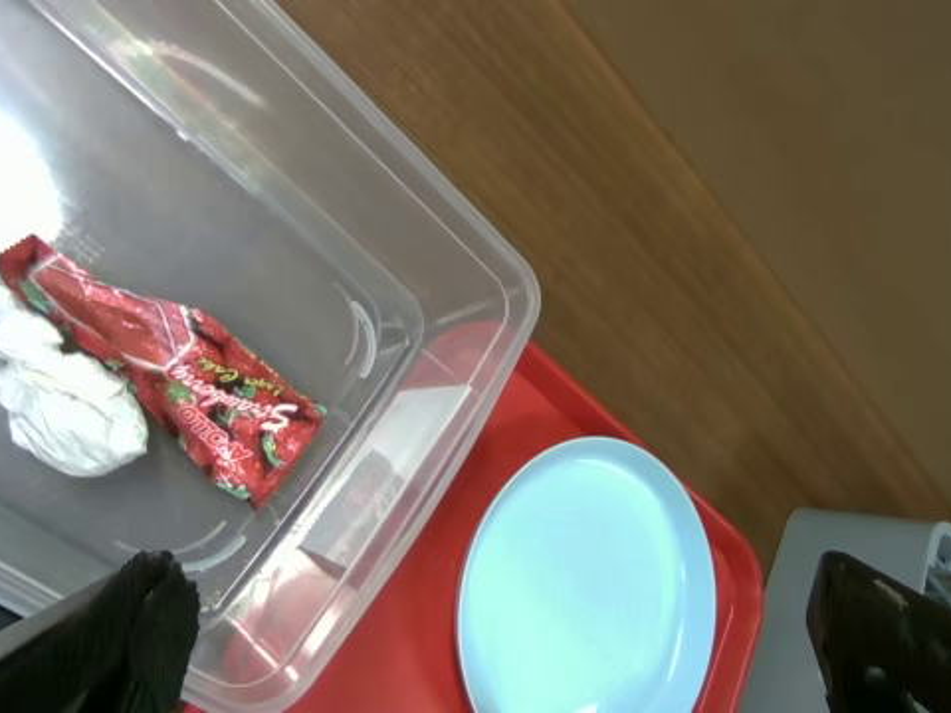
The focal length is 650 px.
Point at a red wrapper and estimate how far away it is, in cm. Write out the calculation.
Position in the image: (244, 422)
Opposite edges: (22, 240), (291, 464)
Size in pixels = sqrt((291 - 22)**2 + (464 - 240)**2) = 350 px
Actual size ~ 13.5 cm
Distance = focal length * actual size / size in pixels = 650 * 13.5 / 350 = 25.1 cm
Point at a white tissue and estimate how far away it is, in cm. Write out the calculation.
Position in the image: (76, 416)
Opposite edges: (9, 428), (71, 353)
Size in pixels = sqrt((71 - 9)**2 + (428 - 353)**2) = 97 px
Actual size ~ 3.3 cm
Distance = focal length * actual size / size in pixels = 650 * 3.3 / 97 = 22.1 cm
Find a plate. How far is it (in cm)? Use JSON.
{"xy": [587, 601], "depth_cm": 37.3}
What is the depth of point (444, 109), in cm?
38.3
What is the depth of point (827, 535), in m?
0.47
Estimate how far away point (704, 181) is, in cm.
50.8
